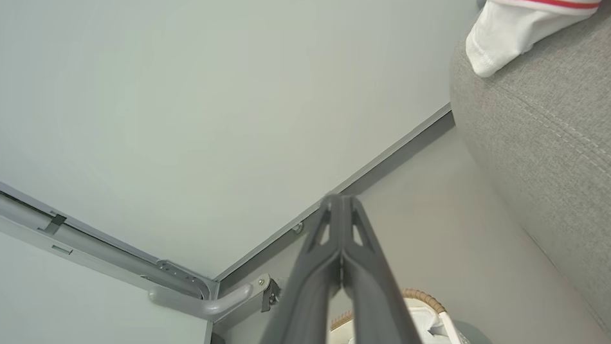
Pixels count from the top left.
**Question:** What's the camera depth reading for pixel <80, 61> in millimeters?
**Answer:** Close to 577 mm.

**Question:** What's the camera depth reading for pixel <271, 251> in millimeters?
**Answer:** Close to 978 mm.

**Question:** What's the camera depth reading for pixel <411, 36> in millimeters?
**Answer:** Close to 596 mm.

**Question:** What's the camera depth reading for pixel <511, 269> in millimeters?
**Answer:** Close to 468 mm.

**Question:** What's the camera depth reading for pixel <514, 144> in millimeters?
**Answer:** Close to 251 mm.

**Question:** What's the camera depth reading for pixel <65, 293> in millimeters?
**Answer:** Close to 637 mm.

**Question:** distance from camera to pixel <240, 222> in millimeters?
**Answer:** Looks like 835 mm.

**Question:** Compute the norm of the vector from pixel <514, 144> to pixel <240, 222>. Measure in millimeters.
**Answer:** They're about 695 mm apart.

